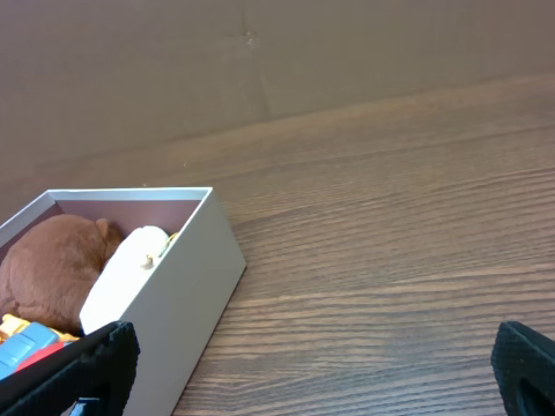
end effector lateral offset to the box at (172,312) (inches): 3.7 to the left
remaining stroke from fingertips to the brown plush toy (inches): 7.1
the box ahead of fingertips along the approach axis (inches): 5.1
